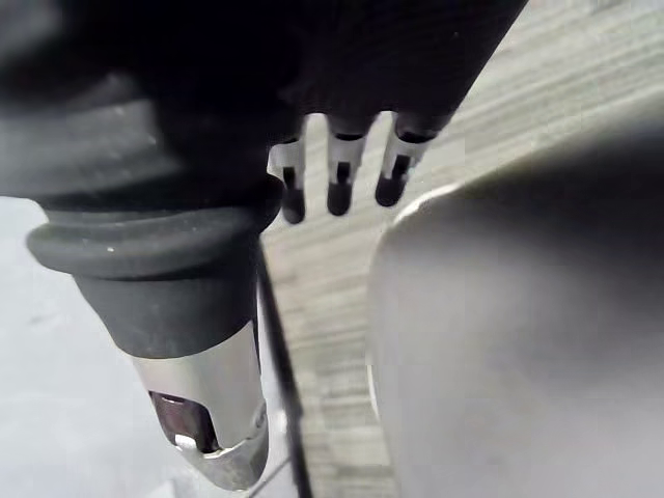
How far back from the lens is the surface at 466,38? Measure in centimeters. I'd say 6.8 cm.
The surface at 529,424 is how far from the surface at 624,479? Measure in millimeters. 33 mm
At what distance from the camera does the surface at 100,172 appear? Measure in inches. About 1.6 in.
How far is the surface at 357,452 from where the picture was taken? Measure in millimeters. Maybe 647 mm.
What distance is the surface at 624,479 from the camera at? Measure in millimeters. Depth: 111 mm.
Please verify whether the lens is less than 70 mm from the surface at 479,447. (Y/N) N.
